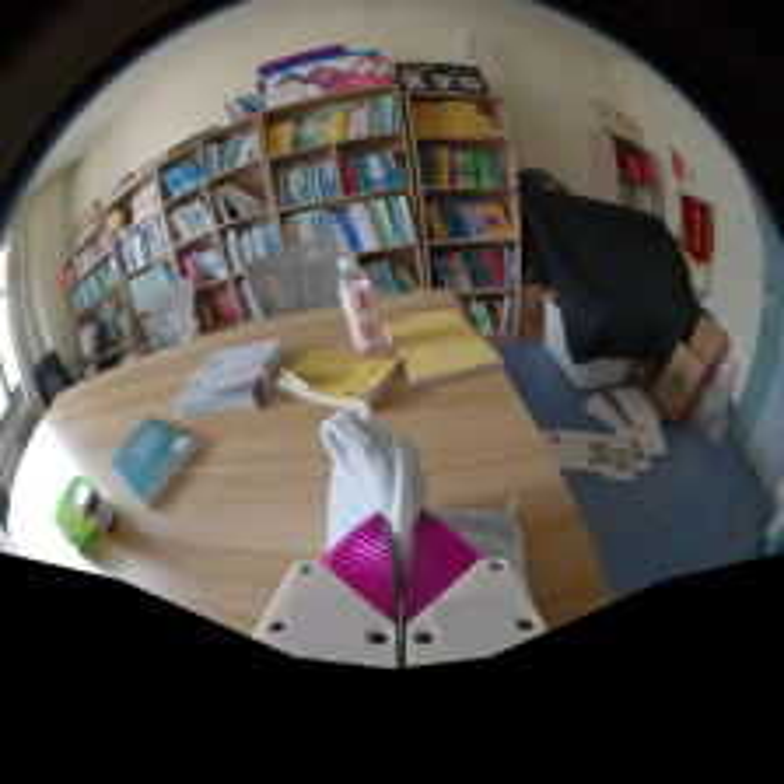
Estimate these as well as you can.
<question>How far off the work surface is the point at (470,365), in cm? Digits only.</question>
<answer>1.6</answer>
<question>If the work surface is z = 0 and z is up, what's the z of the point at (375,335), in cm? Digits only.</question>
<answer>5.7</answer>
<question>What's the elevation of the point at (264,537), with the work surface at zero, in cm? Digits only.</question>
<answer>0.0</answer>
